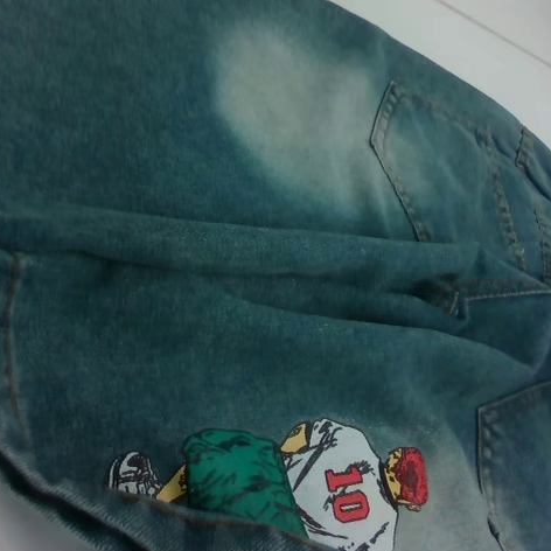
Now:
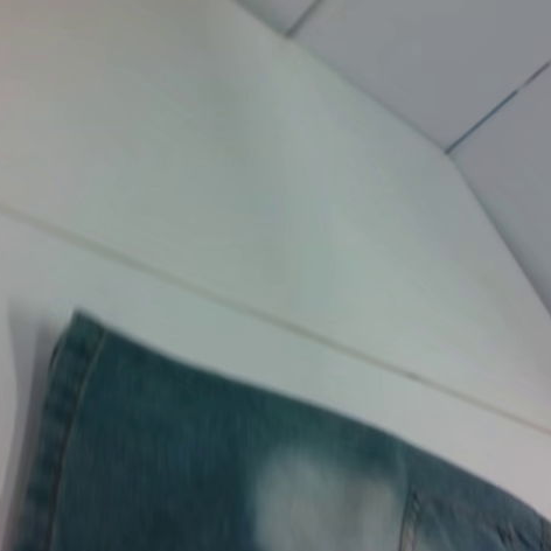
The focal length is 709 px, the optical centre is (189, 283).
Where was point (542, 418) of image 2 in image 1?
[537, 46]
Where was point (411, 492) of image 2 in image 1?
[389, 85]
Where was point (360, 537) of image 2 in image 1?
[329, 119]
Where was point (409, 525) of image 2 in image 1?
[383, 115]
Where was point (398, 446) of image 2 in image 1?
[381, 38]
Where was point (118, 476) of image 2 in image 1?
[54, 13]
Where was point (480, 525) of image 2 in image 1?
[457, 125]
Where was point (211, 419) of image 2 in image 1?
out of view
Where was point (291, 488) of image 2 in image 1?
[257, 61]
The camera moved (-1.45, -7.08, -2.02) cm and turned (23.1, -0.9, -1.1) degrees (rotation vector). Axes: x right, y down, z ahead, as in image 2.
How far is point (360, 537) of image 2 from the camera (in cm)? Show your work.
Same point in image 1: (329, 119)
Lens distortion: small
Without the rotation = (329, 119) rotated by (-23.1, 0.9, 1.1) degrees = (340, 412)
Disparity in y = 412 - 537 = -125 px
Pixels from centre = 412 - 283 = 129 px
Depth = (focal length · move down - pixels from centre · move ahead) / disparity = (709 · (-7.08) - 129 · (-2.02)) / (-125) = (-5019.72 - (-260.58)) / (-125) = -4759.14 / (-125) = 38.1 cm
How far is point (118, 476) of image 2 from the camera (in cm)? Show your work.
Same point in image 1: (54, 13)
Lens distortion: small
Without the rotation = (54, 13) rotated by (-23.1, 0.9, 1.1) degrees = (76, 309)
Disparity in y = 309 - 476 = -167 px
Pixels from centre = 309 - 283 = 26 px
Depth = (focal length · move down - pixels from centre · move ahead) / disparity = (709 · (-7.08) - 26 · (-2.02)) / (-167) = (-5019.72 - (-52.52)) / (-167) = -4967.2 / (-167) = 29.7 cm
